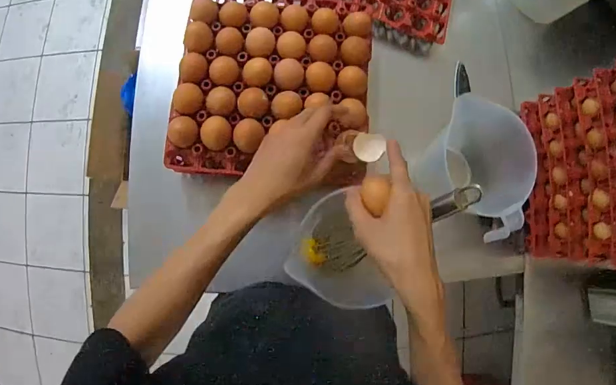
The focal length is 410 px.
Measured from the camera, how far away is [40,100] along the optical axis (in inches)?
53.13

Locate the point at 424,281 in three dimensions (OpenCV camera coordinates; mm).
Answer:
(108, 86, 372)

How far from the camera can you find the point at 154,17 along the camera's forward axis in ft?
2.069

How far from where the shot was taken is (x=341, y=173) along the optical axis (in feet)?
1.826

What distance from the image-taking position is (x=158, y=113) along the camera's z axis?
0.623 m

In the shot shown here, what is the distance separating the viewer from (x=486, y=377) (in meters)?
1.342

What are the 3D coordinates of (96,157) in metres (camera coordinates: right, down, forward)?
(-0.787, -0.112, 1.374)

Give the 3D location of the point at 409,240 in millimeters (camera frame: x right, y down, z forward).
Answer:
(95, 46, 380)

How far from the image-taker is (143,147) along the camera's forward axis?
0.616m

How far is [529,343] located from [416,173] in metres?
0.409

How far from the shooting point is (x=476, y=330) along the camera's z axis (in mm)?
1440

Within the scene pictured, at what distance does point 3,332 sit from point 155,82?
1473 mm

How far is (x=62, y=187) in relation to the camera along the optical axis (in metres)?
1.347

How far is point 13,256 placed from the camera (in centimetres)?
132.1

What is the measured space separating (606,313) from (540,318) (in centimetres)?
13.6

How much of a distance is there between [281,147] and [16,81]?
1.549 m
